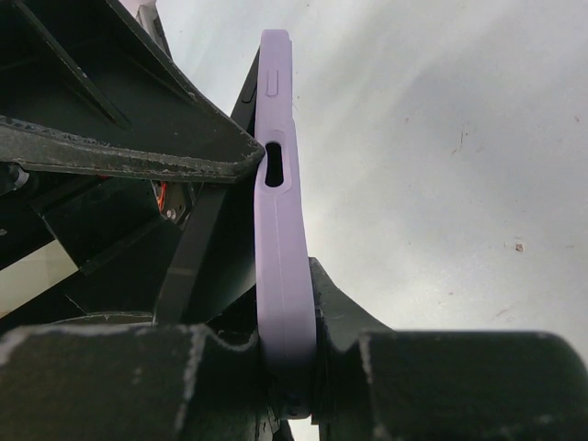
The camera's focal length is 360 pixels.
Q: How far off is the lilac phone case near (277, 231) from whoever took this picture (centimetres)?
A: 9.0
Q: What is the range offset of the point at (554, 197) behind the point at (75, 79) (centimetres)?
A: 7.9
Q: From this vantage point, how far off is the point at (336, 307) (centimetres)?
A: 9.2
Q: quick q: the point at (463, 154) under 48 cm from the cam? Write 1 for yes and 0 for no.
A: 1
